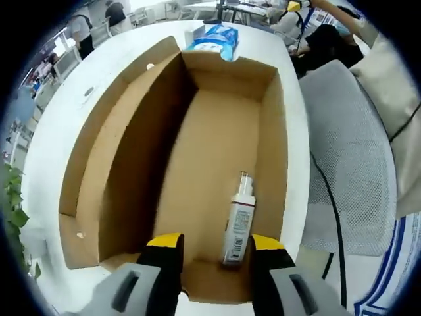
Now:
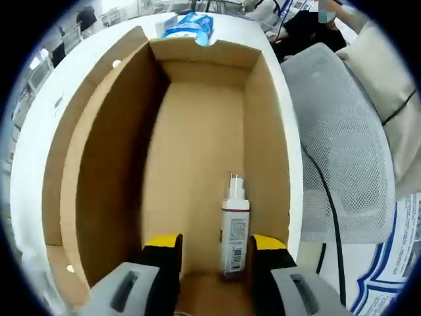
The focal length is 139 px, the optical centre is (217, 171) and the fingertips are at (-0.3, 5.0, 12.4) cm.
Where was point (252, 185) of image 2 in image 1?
[260, 184]
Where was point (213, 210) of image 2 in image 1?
[223, 203]
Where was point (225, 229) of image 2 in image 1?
[231, 219]
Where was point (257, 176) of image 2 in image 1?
[263, 177]
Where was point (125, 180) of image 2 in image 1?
[149, 172]
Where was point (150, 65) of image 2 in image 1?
[181, 72]
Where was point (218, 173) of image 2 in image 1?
[231, 172]
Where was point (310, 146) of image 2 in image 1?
[320, 157]
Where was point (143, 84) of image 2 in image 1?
[174, 89]
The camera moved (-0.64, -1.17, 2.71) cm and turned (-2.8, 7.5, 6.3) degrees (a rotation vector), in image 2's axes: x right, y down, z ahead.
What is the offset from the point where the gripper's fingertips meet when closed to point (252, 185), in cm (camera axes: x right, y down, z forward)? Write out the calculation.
Same point in image 1: (260, 184)
Lens distortion: small
Without the rotation = (260, 184) rotated by (2.8, -7.5, -6.3) degrees = (241, 173)
Parallax in y = 173 - 185 = -12 px
Pixels from centre = 173 - 171 = 2 px
Depth = (focal length * move down - pixels from centre * move ahead) / parallax = (139 * (-1.17) - 2 * 2.71) / (-12) = (-162.63 - 5.42) / (-12) = -168.05 / (-12) = 14.0 cm
Right of the camera ~ 3.7 cm
Down from the camera ~ 1.4 cm
From the fingertips = (right, down, depth) - fingertips = (3.7, 1.4, 14.0) - (-0.3, 5.0, 12.4) = (4.0, -3.6, 1.6) cm
Would closing now pinch that exact spot? no
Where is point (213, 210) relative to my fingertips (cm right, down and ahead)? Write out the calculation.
Same point in image 1: (223, 203)
Lens distortion: small
Without the rotation = (223, 203) rotated by (2.8, -7.5, -6.3) degrees = (208, 196)
Parallax in y = 196 - 210 = -14 px
Pixels from centre = 196 - 171 = 25 px
Depth = (focal length * move down - pixels from centre * move ahead) / parallax = (139 * (-1.17) - 25 * 2.71) / (-14) = (-162.63 - 67.75) / (-14) = -230.38 / (-14) = 16.5 cm
Right of the camera ~ -0.4 cm
Down from the camera ~ 4.8 cm
From the fingertips = (right, down, depth) - fingertips = (-0.4, 4.8, 16.5) - (-0.3, 5.0, 12.4) = (-0.1, -0.2, 4.1) cm
Would closing now pinch that exact spot? no
